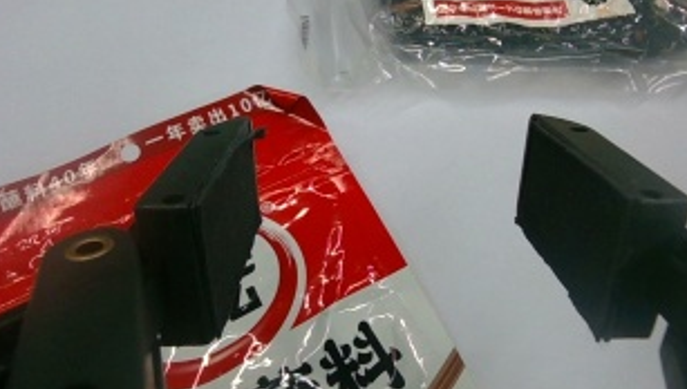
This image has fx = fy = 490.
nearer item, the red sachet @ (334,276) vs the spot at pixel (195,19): The red sachet @ (334,276)
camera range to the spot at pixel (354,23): 10.6 in
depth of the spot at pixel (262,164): 8.1 in
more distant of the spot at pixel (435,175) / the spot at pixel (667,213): The spot at pixel (435,175)
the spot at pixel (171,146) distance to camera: 7.9 in
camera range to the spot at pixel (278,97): 8.2 in
